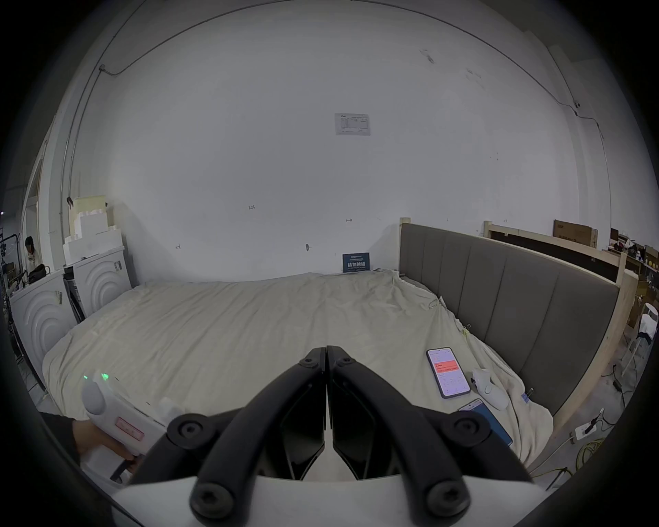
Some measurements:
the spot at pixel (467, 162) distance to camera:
111.1 centimeters
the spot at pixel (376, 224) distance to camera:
120.9 centimeters
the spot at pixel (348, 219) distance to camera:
119.1 centimeters
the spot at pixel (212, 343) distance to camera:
54.3 centimeters
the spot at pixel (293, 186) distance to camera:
111.3 centimeters
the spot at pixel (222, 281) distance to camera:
123.0 centimeters
